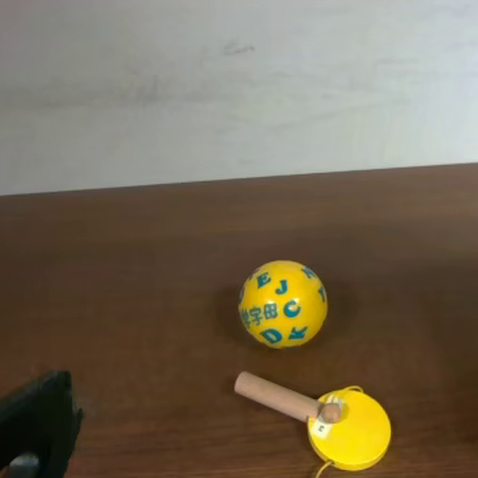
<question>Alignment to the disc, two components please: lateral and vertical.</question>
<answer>3.5 cm right / 14.9 cm down</answer>
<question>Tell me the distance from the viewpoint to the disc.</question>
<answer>25.6 cm</answer>
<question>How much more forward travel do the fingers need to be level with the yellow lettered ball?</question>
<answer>19.8 cm</answer>
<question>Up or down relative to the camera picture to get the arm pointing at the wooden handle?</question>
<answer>down</answer>
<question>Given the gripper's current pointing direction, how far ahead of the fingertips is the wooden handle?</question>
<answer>12.8 cm</answer>
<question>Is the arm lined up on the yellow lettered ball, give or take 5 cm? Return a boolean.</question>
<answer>false</answer>
